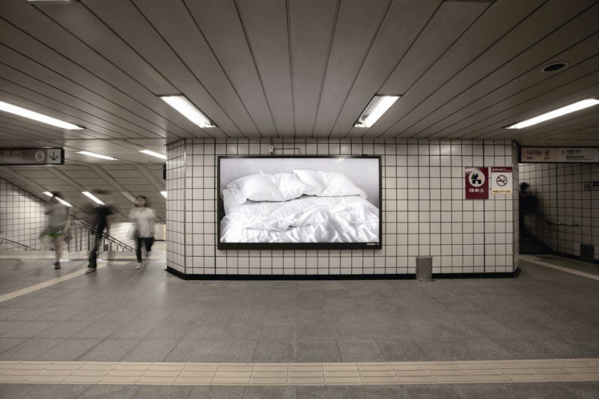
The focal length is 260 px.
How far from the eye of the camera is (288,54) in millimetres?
2191

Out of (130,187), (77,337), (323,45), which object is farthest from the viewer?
(130,187)

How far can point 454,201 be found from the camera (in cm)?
512

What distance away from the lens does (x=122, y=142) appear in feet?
17.4

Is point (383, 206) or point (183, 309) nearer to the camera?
point (183, 309)

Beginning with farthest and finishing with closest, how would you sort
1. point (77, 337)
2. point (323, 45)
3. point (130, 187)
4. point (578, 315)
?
point (130, 187) > point (578, 315) > point (77, 337) > point (323, 45)

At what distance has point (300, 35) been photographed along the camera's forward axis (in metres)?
1.94

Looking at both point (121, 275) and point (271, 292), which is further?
point (121, 275)

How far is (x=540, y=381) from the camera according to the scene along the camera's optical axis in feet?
7.06

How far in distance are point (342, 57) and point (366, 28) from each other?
1.30 feet

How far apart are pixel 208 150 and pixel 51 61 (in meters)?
2.84

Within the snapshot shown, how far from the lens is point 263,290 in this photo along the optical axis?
4.38 metres

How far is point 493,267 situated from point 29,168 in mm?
13470

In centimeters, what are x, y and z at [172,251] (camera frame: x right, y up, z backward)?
(-259, -107, -533)

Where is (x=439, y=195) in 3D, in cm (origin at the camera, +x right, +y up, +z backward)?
(275, 7, -511)

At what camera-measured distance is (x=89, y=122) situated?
3973 mm

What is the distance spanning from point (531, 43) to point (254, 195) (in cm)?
407

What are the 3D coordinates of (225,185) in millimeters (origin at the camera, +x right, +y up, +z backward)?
(-1407, 271, -4984)

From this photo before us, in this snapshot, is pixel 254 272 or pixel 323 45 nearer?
pixel 323 45

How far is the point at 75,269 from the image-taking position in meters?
5.61

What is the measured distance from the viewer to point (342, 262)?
4.96m

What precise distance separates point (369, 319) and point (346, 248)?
178cm

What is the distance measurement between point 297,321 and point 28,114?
15.1 feet
